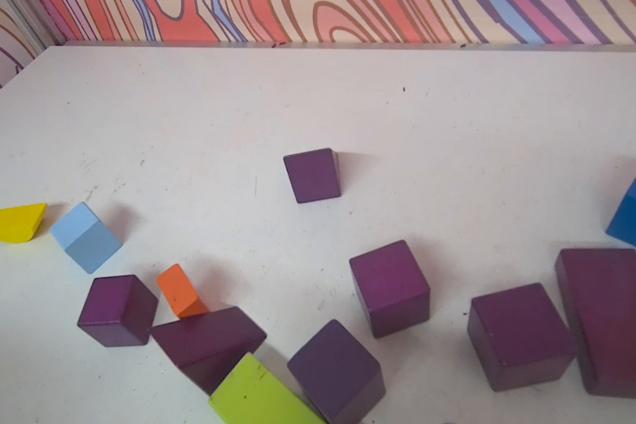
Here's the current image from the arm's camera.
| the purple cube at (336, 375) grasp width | 3.9 centimeters |
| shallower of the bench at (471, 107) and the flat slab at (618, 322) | the flat slab |
